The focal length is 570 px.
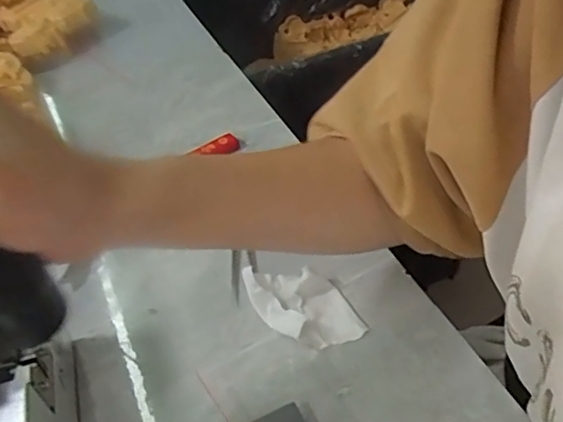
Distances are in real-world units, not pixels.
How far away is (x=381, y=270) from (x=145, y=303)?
16.6cm

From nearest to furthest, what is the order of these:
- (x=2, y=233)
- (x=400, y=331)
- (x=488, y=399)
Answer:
(x=2, y=233)
(x=488, y=399)
(x=400, y=331)

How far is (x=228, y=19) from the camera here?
106.1cm

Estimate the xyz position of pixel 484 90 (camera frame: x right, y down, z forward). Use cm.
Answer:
(9.0, -5.3, 25.4)

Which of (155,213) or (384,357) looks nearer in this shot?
(155,213)

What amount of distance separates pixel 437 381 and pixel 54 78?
1.608 feet

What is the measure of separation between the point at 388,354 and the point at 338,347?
0.031 m

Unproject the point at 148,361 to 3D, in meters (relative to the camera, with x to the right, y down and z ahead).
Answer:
(-0.084, 0.095, 0.361)

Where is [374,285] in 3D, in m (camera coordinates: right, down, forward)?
(0.065, 0.051, 0.396)

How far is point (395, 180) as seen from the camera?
0.308 meters

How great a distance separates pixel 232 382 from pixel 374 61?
0.216 metres

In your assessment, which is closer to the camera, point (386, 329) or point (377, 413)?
point (377, 413)

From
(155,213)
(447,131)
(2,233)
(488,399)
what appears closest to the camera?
(2,233)

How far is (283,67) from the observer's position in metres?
0.726

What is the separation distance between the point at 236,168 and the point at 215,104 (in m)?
0.305

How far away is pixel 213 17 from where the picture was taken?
1044mm

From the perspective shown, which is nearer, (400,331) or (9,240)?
(9,240)

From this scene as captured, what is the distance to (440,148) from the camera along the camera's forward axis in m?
0.275

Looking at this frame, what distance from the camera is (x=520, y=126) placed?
261 millimetres

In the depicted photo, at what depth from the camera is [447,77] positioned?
265mm

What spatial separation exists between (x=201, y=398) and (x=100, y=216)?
16.8cm

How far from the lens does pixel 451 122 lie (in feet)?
0.875

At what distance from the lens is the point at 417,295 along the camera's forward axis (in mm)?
386
